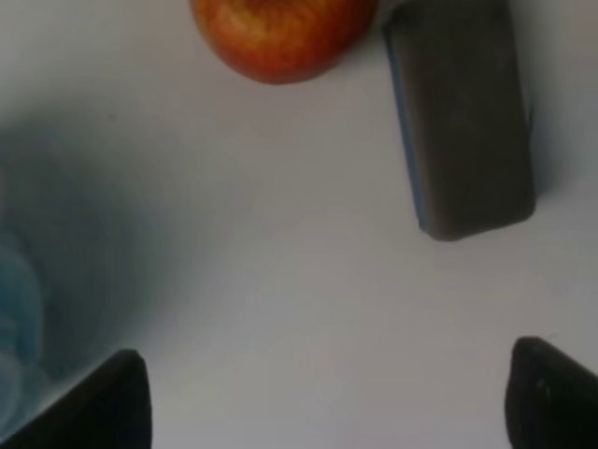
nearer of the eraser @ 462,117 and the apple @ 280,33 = apple
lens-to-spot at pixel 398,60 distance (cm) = 25.2
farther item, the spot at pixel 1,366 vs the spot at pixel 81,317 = spot at pixel 81,317
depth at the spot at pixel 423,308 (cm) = 28.5
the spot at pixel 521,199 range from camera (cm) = 26.3
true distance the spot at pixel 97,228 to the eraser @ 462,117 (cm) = 17.3
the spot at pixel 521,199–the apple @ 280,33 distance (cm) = 13.5
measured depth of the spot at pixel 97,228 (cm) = 26.1
